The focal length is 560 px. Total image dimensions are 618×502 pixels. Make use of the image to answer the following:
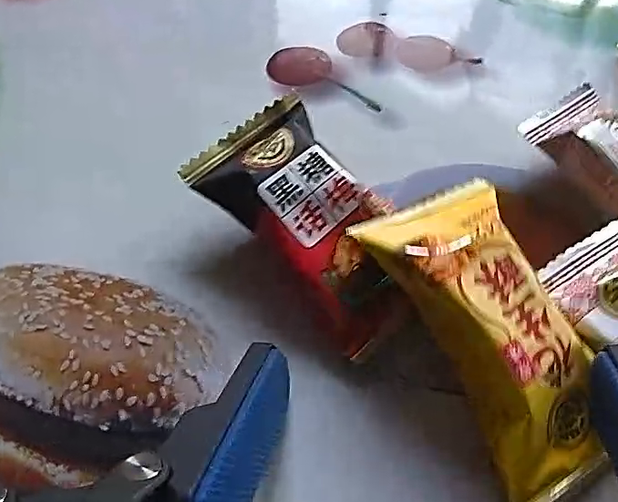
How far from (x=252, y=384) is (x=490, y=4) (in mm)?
159

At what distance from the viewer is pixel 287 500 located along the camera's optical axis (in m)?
0.12

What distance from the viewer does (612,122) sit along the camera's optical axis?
136 millimetres

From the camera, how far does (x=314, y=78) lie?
6.68 inches

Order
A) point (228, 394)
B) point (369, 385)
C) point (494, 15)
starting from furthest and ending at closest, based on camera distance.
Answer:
point (494, 15) > point (369, 385) > point (228, 394)

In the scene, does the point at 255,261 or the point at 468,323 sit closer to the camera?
the point at 468,323

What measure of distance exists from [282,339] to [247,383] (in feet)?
0.09

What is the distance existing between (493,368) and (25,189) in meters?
0.14

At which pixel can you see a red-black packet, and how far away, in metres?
[302,220], 0.131 metres

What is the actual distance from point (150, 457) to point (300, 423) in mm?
48

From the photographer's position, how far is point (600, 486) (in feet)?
0.36

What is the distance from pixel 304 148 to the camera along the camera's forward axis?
136mm

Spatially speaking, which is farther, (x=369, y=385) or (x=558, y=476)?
(x=369, y=385)

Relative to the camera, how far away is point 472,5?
183 mm

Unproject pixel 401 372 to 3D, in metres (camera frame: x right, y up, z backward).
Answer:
(0.021, -0.028, -0.128)

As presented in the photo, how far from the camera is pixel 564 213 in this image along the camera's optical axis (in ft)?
0.47

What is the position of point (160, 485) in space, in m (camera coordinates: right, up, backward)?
(-0.023, -0.035, -0.077)

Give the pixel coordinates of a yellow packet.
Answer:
[491,329]

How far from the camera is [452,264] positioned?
4.54 inches
